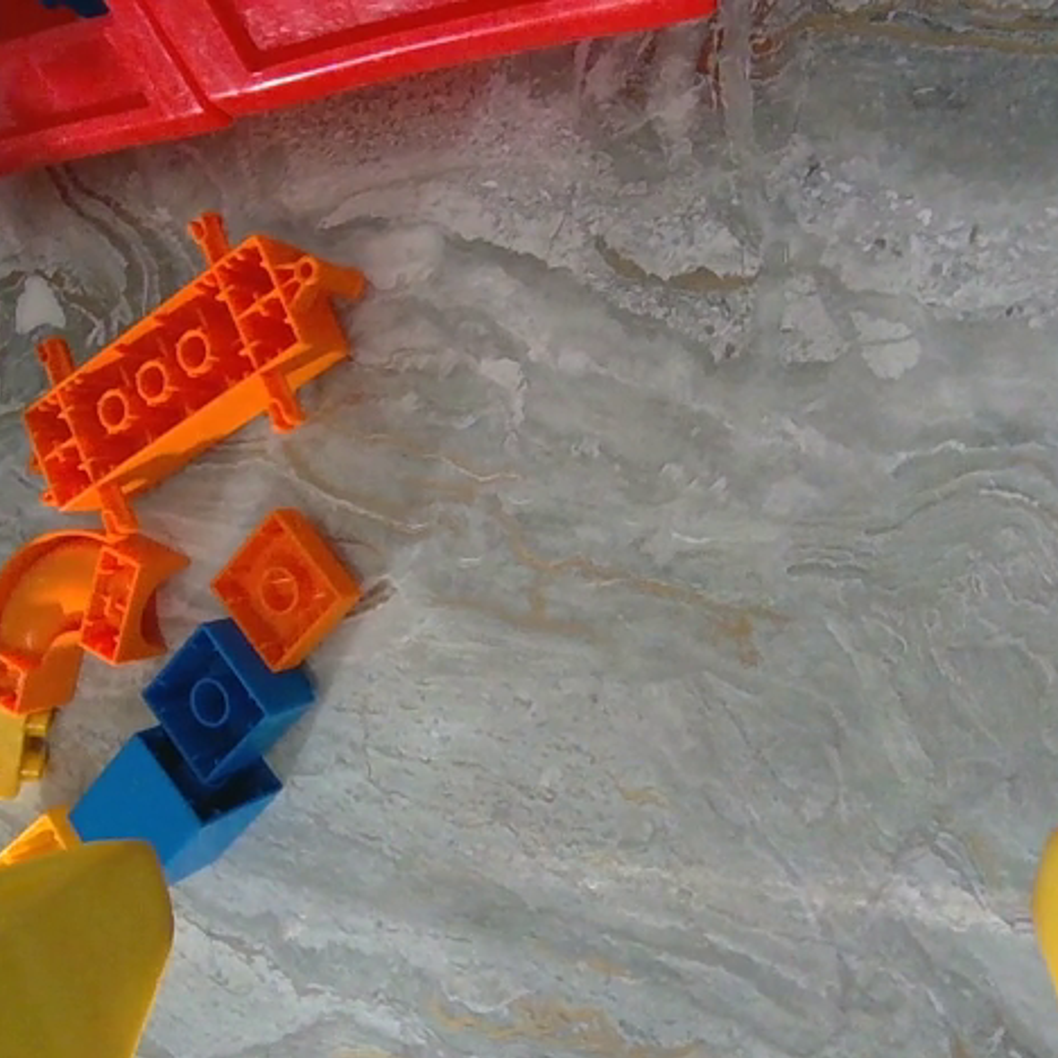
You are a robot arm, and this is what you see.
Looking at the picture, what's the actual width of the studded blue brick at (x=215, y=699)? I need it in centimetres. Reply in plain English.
Looks like 3.6 cm.

